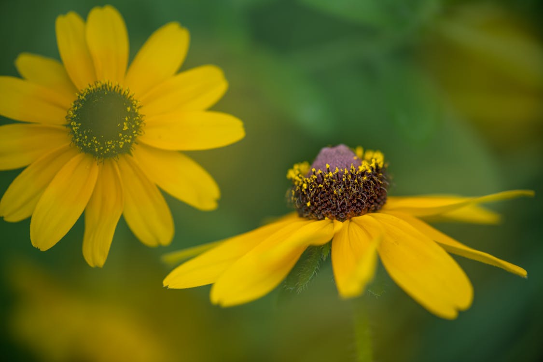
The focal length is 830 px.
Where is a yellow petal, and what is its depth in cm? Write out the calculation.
Position in the image: (445, 203)
Endpoints: (382, 208), (533, 194)
Span in the image = sqrt((533 - 382)**2 + (208 - 194)**2) = 152 px
Actual span ~ 2.4 cm
Depth = focal length * actual span / span in the image = 830 * 2.4 / 152 = 13.1 cm
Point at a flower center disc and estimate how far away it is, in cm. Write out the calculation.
Position in the image: (340, 184)
Endpoints: (290, 195), (385, 174)
Span in the image = sqrt((385 - 290)**2 + (195 - 174)**2) = 97 px
Actual span ~ 1.5 cm
Depth = focal length * actual span / span in the image = 830 * 1.5 / 97 = 12.8 cm
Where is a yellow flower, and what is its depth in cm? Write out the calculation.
Position in the image: (353, 237)
Endpoints: (166, 278), (530, 193)
Span in the image = sqrt((530 - 166)**2 + (278 - 193)**2) = 374 px
Actual span ~ 5.4 cm
Depth = focal length * actual span / span in the image = 830 * 5.4 / 374 = 12.0 cm
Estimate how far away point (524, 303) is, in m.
0.166
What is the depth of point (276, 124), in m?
0.178
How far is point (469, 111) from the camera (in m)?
0.183
